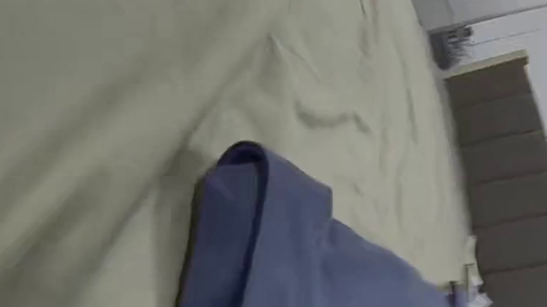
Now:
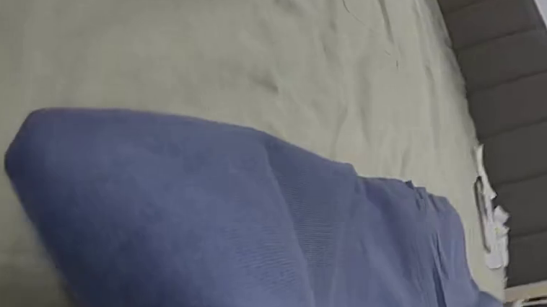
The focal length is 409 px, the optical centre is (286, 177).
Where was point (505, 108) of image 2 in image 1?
[499, 203]
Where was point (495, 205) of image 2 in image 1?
[480, 291]
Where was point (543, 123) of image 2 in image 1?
[532, 220]
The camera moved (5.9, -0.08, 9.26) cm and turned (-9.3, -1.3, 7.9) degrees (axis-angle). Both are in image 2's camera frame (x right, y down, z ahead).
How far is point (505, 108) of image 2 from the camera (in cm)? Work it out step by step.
Match in image 1: (499, 203)
Lens distortion: too large to triangulate
Depth by eye ≈ 117.8 cm
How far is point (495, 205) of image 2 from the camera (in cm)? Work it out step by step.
Match in image 1: (480, 291)
Lens distortion: too large to triangulate
Depth by eye ≈ 115.9 cm
